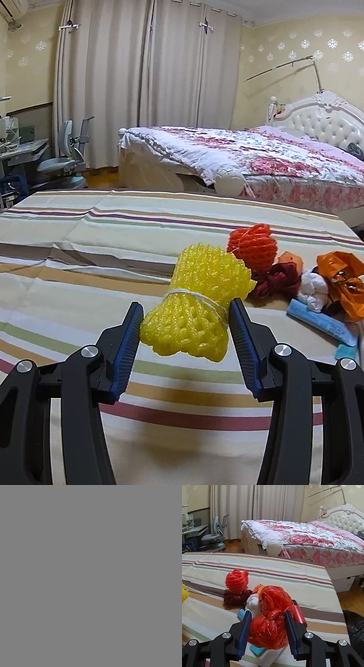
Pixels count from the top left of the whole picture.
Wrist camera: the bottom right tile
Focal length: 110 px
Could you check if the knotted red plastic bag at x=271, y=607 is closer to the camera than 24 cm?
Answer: Yes.
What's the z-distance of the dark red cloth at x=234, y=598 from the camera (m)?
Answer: 0.232
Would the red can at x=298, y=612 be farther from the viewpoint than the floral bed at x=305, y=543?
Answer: No.
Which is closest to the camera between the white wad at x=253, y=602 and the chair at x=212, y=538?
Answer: white wad
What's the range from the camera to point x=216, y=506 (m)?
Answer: 2.134
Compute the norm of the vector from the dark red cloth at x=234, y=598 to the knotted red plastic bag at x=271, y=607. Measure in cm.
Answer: 14.3
